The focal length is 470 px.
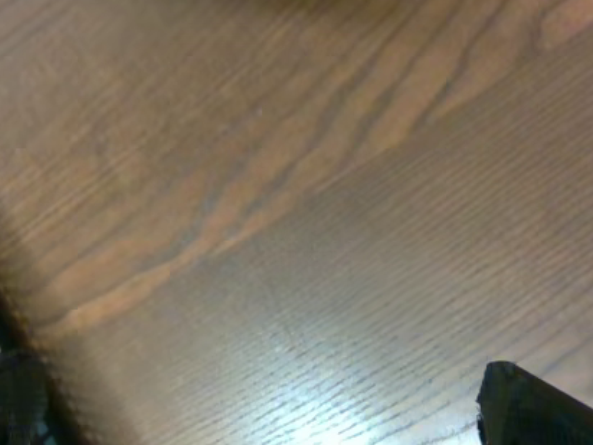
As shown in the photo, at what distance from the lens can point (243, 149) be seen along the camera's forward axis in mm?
287

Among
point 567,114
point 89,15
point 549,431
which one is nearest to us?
point 549,431

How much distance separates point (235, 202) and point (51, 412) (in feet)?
0.631

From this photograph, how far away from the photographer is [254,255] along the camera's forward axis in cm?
29.1

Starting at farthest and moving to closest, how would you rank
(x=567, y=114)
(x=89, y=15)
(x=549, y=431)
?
(x=89, y=15)
(x=567, y=114)
(x=549, y=431)

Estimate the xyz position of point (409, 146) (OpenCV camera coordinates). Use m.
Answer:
(0.065, -0.044, 0.277)

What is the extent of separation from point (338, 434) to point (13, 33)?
1.107 feet

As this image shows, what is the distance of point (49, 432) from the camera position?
0.292m

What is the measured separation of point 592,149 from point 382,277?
133 millimetres

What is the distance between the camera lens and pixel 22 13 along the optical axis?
0.295m

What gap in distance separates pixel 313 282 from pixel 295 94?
0.376 feet

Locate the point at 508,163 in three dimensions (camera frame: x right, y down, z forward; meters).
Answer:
(0.118, -0.033, 0.272)

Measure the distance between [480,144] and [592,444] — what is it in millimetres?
227

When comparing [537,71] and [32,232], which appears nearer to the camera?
[537,71]

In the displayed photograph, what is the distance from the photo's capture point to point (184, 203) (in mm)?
293

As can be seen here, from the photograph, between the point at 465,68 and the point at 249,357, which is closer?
the point at 465,68

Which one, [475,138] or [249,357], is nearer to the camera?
[475,138]

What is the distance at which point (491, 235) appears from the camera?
0.275m

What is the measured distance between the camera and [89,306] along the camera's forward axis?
305 mm

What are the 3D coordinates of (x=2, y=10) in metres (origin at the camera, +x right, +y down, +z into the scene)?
(-0.198, -0.143, 0.296)

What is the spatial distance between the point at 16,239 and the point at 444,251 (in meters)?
0.280

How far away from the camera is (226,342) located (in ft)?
0.973

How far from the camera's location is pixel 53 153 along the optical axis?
0.300 meters
